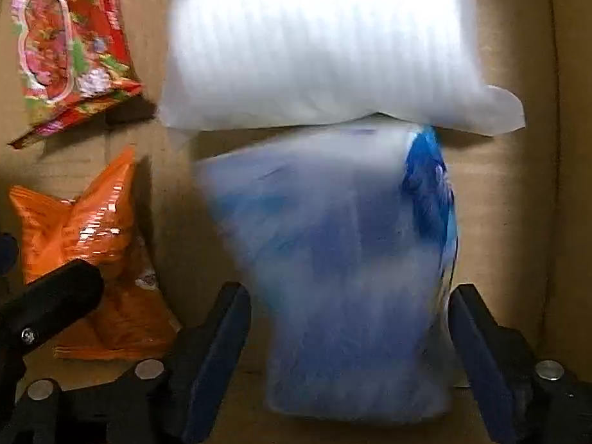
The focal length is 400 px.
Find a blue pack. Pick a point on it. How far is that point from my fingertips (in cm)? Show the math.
Where the fingertips would meet: at (349, 299), depth ≈ 12.9 cm
Blue pack: at (343, 267), depth ≈ 11.1 cm
Forward = object depth - fingertip depth = 11.1 - 12.9 = -1.8 cm
Right of the fingertips ≈ -0.2 cm
Down from the fingertips ≈ -1.4 cm
Straight-line distance = √(forward² + right² + down²) = √((-1.8)² + (-0.2)² + (-1.4)²) = 2.3 cm
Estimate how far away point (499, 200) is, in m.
0.144
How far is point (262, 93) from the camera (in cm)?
10.2
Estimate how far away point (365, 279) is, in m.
0.111
